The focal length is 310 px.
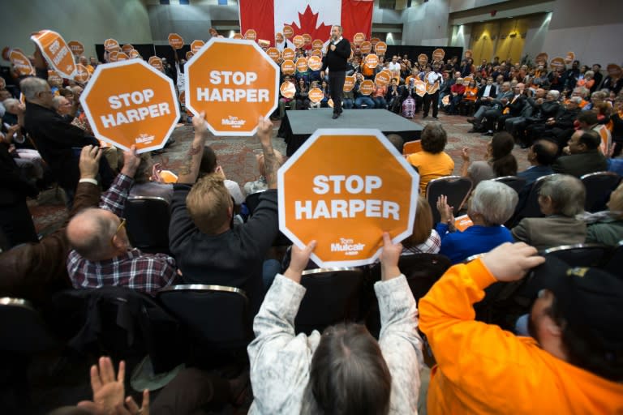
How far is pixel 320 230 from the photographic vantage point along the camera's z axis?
39.6 inches

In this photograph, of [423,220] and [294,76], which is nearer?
[423,220]

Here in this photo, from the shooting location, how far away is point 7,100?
4605 millimetres

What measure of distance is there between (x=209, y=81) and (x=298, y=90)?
861 cm

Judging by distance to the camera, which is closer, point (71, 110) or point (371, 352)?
point (371, 352)

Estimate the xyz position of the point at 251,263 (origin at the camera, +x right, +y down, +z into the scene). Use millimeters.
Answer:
(-282, 263, 1450)

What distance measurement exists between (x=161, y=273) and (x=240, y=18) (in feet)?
51.1

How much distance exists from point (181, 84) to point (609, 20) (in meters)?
14.5

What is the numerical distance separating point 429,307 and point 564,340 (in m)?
0.29

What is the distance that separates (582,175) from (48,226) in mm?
5828

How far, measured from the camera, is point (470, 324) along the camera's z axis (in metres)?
0.80

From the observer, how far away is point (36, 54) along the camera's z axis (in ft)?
10.6

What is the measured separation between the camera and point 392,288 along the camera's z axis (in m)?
0.94

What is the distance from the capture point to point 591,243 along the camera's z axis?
174 centimetres

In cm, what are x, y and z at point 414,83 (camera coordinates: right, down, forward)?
(318, -380, 955)

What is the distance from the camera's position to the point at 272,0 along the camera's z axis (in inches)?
571

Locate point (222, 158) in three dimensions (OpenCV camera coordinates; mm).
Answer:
(-1719, -950, 6016)

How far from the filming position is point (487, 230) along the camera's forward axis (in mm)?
1799

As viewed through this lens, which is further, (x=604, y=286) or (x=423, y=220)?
(x=423, y=220)

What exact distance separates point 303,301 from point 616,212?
2.03 m

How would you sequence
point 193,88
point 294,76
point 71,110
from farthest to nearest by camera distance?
point 294,76 > point 71,110 > point 193,88

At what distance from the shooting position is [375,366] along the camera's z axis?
2.31 ft

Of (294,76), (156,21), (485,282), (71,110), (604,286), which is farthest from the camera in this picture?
(156,21)
